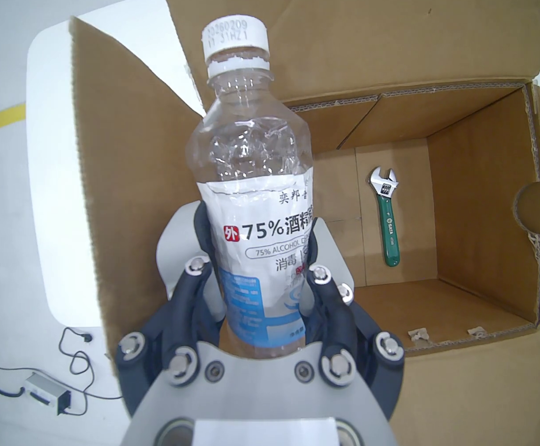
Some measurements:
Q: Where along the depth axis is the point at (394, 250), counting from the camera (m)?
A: 0.326 metres
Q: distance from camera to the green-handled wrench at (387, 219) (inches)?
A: 12.7 inches
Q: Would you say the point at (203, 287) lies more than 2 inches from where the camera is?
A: Yes
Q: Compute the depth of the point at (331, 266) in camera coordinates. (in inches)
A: 4.0 inches
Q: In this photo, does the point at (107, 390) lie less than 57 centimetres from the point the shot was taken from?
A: No
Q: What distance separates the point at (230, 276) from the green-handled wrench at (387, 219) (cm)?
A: 29.3 centimetres
